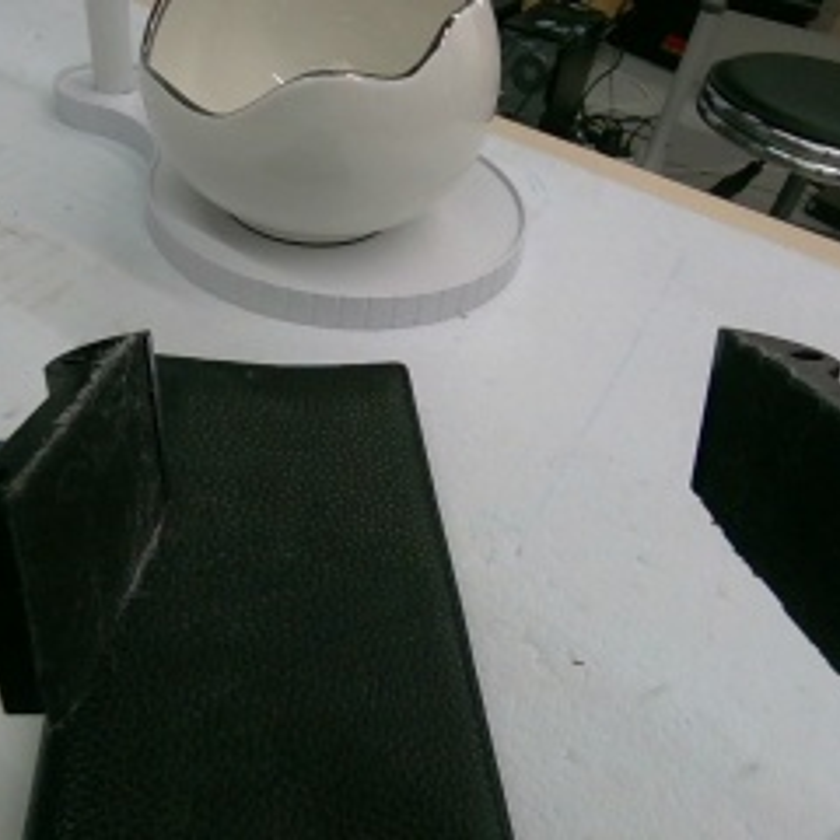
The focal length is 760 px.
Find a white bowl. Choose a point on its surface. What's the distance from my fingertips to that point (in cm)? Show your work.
Where the fingertips would meet: at (430, 463), depth ≈ 11.2 cm
White bowl: at (316, 96), depth ≈ 23.2 cm
Ahead = object depth − fingertip depth = 23.2 − 11.2 = 12.0 cm
Right of the fingertips ≈ -2.5 cm
Down from the fingertips ≈ -10.5 cm
Distance = √(ahead² + right² + down²) = √(12.0² + (-2.5)² + (-10.5)²) = 16.1 cm
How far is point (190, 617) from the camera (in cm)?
18.0
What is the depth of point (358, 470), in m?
0.218
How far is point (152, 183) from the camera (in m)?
0.320
